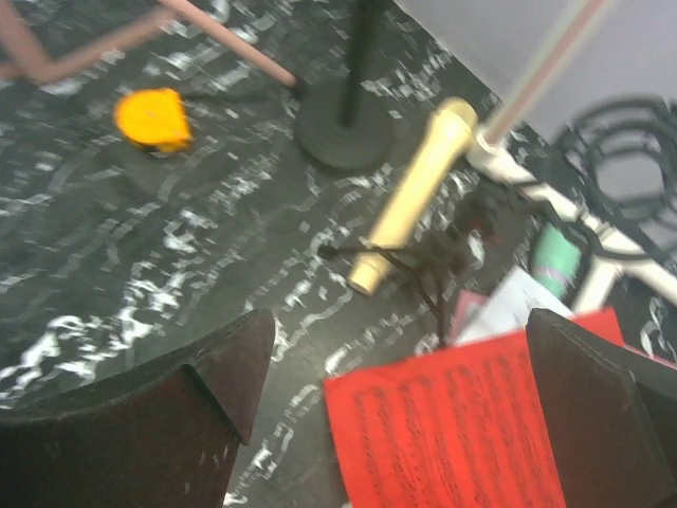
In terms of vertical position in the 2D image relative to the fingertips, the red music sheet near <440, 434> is further down.
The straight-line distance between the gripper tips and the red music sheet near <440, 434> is 281 millimetres.
